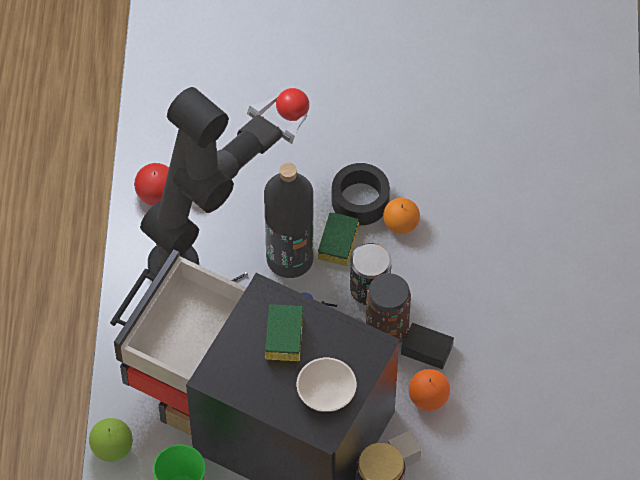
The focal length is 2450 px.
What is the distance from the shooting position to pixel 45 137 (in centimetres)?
542.6

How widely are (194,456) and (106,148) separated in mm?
1323

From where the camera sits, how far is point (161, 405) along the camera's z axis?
429.2 cm

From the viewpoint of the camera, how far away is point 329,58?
4758 millimetres

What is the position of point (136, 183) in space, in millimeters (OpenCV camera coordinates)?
(-341, -105, 4551)

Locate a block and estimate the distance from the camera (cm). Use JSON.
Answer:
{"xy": [407, 447], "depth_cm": 429.6}

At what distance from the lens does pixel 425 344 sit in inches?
173.62

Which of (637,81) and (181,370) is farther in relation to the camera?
(637,81)

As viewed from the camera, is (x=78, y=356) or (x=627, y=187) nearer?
(x=627, y=187)

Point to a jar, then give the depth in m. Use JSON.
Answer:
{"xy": [389, 305], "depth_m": 4.325}

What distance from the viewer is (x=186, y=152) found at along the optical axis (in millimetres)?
4208

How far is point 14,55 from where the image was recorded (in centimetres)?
553.5

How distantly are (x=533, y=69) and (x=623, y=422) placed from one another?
768 millimetres

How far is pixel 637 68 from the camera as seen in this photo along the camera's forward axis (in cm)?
474.7

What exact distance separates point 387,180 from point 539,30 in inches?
19.03

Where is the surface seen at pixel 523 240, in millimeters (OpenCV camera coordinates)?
(379, 1, 4555)

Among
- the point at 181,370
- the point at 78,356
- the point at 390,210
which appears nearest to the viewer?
the point at 181,370

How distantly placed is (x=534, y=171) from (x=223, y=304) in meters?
0.717

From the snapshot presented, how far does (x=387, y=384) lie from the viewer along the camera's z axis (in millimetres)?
4207
